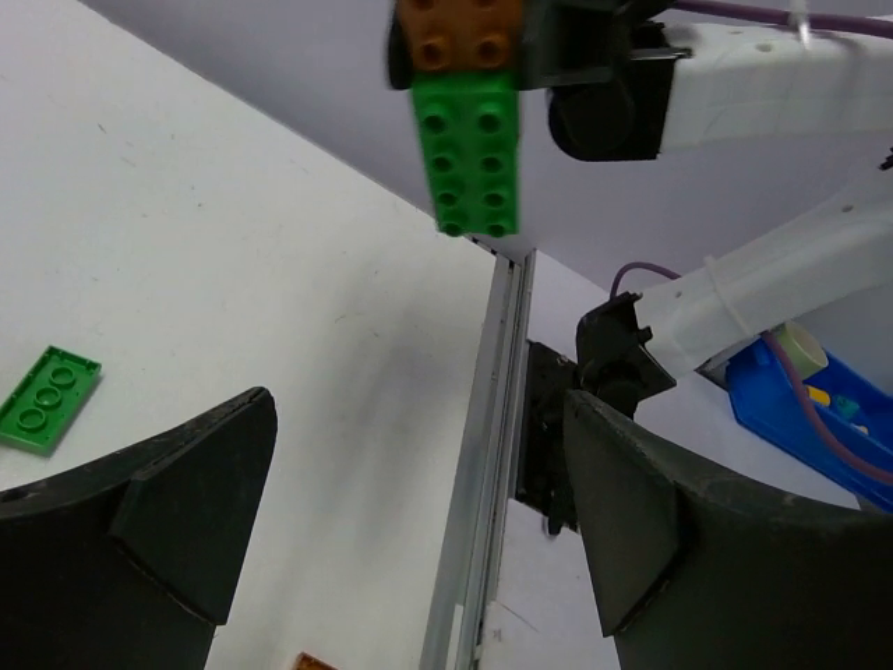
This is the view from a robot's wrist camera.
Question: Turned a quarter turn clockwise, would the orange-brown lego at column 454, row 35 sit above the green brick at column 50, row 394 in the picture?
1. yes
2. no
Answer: 2

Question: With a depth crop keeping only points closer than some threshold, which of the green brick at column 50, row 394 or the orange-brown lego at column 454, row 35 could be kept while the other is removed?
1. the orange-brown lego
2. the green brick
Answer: 1

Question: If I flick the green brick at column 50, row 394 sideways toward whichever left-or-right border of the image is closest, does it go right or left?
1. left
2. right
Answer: 1

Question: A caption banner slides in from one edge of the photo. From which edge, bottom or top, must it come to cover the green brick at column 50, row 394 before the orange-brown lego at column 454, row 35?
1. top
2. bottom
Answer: 2

